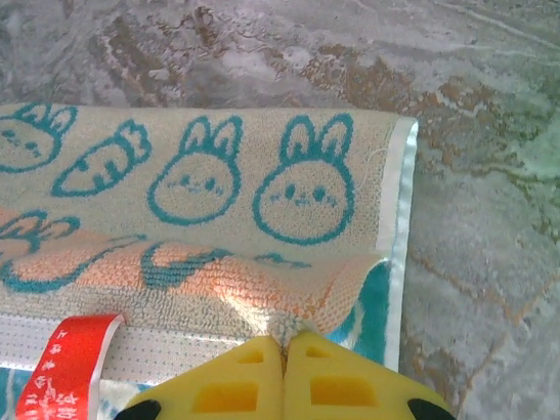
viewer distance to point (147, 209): 8.0 inches.
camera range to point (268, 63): 9.1 inches.
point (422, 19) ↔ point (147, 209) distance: 6.7 inches.
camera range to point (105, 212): 8.0 inches.
